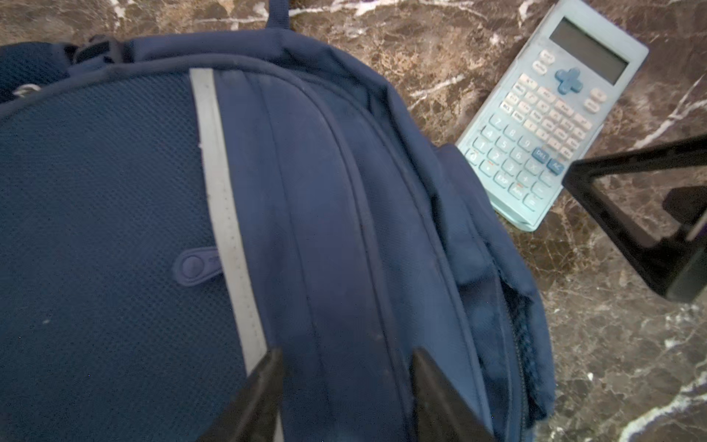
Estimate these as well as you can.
If this image were rotated 180 degrees, which side of the grey calculator would the gripper be on, left or right?
right

If a plan requires the grey calculator to be right of the gripper in the camera view, is that requirement met?
yes

